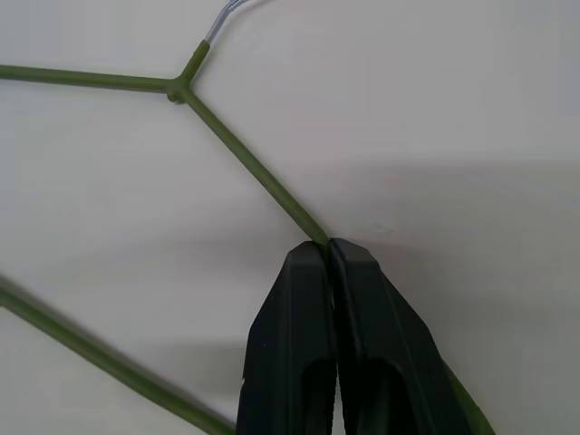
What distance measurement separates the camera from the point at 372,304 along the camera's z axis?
0.223 feet

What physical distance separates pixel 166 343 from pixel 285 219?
4.7 centimetres

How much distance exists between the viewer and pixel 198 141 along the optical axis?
0.104m

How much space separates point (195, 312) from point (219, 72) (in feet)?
0.225

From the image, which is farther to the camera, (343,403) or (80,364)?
(80,364)

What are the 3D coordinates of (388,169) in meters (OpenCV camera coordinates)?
(0.029, -0.014, 0.102)

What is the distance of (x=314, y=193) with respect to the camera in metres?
0.100

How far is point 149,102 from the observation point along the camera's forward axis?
0.105m

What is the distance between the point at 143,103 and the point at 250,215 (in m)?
0.046

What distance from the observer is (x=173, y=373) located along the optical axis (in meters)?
0.096

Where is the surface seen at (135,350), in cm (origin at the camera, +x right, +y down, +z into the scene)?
(-4.1, 3.6, 9.7)

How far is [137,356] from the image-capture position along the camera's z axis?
0.319 feet

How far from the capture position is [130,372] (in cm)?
9.5

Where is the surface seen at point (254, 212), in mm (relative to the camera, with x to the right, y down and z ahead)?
(-9, -2, 101)

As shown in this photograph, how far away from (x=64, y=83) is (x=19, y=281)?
5.9cm

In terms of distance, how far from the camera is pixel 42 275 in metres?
0.101

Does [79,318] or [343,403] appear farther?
[79,318]

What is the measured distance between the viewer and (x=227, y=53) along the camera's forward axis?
0.344 feet

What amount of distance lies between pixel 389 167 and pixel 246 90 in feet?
0.153

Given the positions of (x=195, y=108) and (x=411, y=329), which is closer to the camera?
(x=411, y=329)
